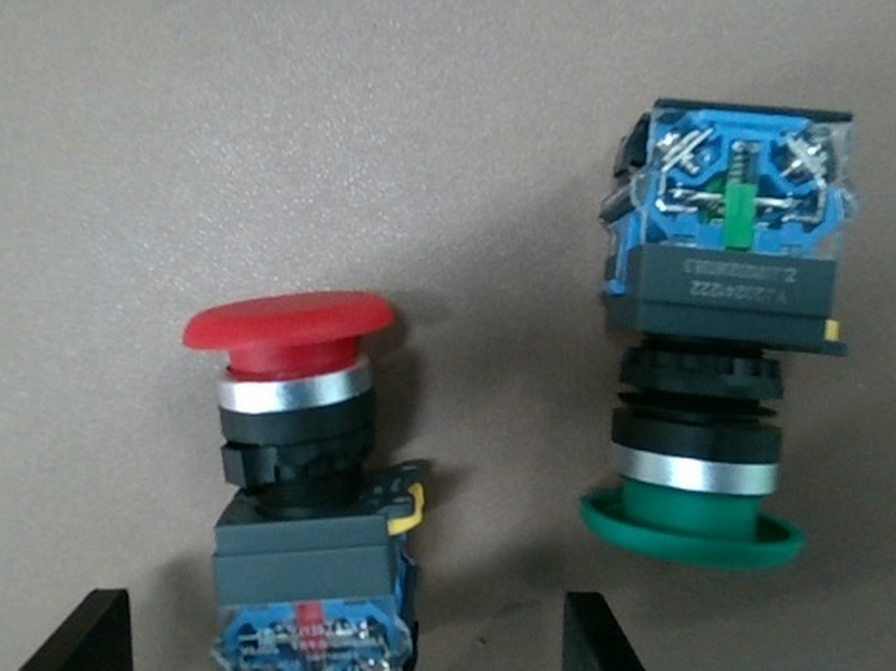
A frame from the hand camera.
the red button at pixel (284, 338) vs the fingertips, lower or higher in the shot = higher
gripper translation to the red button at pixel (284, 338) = left 9 mm / up 63 mm / back 30 mm
